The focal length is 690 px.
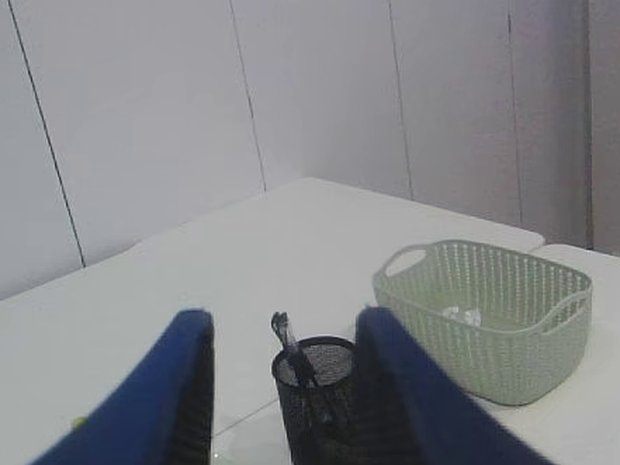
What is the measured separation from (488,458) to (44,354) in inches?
37.66

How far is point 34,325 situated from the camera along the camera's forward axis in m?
1.034

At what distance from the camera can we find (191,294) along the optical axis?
104.6cm

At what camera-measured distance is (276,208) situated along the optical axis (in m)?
1.341

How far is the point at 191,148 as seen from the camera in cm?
131.1

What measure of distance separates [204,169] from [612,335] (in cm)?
80.6

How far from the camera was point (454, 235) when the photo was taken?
3.597 ft

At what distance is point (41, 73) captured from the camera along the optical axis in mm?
1101

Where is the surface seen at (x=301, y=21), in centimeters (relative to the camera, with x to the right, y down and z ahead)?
(-1.7, -43.2, 139.0)

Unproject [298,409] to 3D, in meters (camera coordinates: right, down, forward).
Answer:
(-0.011, 0.155, 0.624)

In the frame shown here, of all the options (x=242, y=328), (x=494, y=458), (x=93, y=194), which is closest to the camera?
(x=494, y=458)

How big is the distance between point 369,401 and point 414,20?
62.40 inches

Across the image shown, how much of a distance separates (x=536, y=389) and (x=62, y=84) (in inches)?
33.91

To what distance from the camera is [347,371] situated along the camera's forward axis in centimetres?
63.9

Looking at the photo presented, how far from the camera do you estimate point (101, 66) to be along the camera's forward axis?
1.160 m

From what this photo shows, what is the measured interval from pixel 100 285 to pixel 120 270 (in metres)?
0.058

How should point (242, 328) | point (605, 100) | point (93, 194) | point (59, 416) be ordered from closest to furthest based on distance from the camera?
point (59, 416) < point (242, 328) < point (93, 194) < point (605, 100)

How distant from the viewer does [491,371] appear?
0.689 m

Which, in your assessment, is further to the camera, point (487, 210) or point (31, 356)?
point (487, 210)

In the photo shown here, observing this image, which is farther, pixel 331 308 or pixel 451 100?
pixel 451 100

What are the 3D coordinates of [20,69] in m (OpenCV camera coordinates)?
(-0.467, -0.262, 1.079)

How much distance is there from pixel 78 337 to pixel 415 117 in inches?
39.54

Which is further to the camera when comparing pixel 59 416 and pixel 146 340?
pixel 146 340
